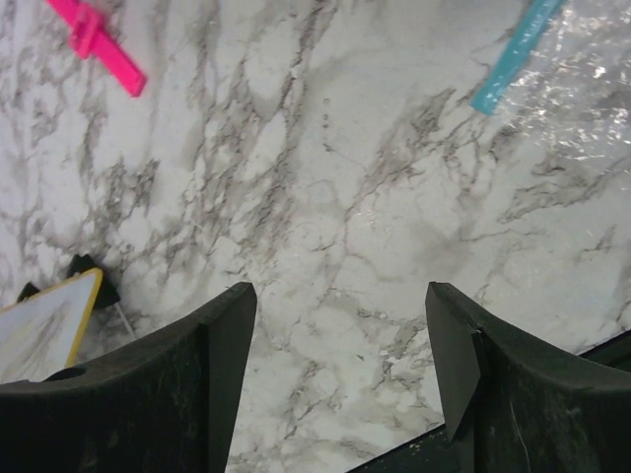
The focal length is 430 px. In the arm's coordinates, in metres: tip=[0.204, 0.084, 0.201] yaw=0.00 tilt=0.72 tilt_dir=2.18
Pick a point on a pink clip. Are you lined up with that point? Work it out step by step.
Pink clip: at (89, 39)
Where the gripper would land, going straight down: (466, 193)
Offset right in the image ≈ -0.369 m
Offset up in the image ≈ 0.126 m
Image right, in the arm's axes = (cos(yaw), sin(yaw)) = (cos(0.00), sin(0.00)) = (1.000, 0.000)
Image up, in the arm's axes = (-sin(yaw), cos(yaw)) = (0.000, 1.000)
Move = offset right · image right + offset up · image up = -0.369 · (1.000, 0.000) + 0.126 · (0.000, 1.000) = (-0.369, 0.126) m
New position = tip + move = (0.204, 0.084) + (-0.369, 0.126) = (-0.165, 0.210) m
Length of the move = √((-0.369)² + 0.126²) = 0.390 m
Lined up (within 0.02 m)? 0.390 ≥ 0.02, so no
